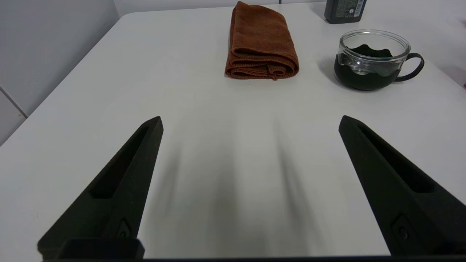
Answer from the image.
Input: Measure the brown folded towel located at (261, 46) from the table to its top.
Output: 4.5 cm
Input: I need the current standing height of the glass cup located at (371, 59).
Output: 5.1 cm
